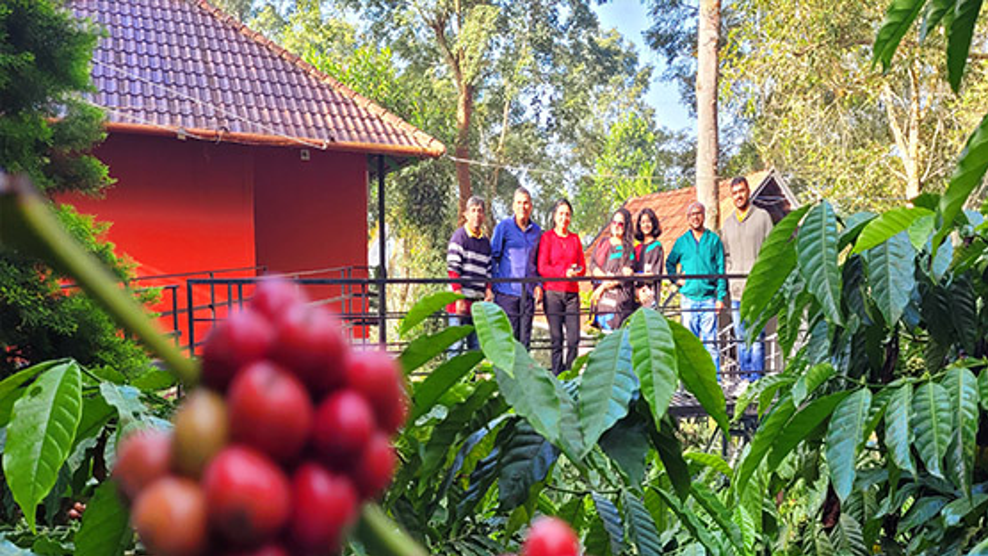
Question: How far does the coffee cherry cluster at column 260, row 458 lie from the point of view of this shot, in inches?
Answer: 9.2 in, roughly.

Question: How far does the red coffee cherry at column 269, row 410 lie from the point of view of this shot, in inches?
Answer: 9.2 in, roughly.

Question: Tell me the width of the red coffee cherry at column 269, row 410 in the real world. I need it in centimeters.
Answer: Around 1.3 cm, I'd say.

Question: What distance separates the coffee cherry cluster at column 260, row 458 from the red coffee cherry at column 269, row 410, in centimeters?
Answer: Best guess: 0.8 cm.

